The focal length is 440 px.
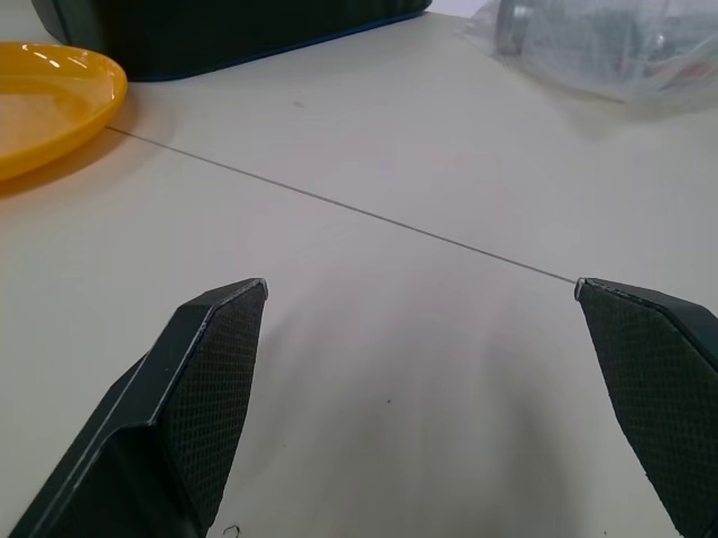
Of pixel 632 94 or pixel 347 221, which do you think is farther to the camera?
pixel 632 94

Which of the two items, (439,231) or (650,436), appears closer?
(650,436)

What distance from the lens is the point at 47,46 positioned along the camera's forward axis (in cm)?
30.1

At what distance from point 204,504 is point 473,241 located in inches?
6.44

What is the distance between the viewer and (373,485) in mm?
114

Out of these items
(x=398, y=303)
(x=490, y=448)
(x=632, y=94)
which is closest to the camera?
(x=490, y=448)

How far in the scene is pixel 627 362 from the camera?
82 millimetres

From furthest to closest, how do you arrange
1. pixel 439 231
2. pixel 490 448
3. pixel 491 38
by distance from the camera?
1. pixel 491 38
2. pixel 439 231
3. pixel 490 448

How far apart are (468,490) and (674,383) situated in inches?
2.55

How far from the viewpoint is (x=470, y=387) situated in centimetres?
13.9

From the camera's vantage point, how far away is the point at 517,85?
1.255 feet

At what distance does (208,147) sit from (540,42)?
28.8 centimetres

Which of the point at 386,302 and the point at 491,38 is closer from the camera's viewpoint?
the point at 386,302

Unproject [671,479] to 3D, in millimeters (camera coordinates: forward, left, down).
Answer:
(70, -51, 34)

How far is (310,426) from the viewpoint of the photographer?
124 millimetres

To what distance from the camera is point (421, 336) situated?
154mm

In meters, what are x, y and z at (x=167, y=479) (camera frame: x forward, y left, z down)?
(0.060, 0.025, 0.029)

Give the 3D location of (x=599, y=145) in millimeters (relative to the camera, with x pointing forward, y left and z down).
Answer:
(303, -170, -85)

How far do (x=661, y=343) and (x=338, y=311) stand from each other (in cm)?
10.5

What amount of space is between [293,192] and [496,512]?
0.166 m

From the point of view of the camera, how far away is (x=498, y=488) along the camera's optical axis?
0.116m

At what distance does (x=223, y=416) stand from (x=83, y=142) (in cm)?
21.6

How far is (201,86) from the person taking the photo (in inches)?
12.97
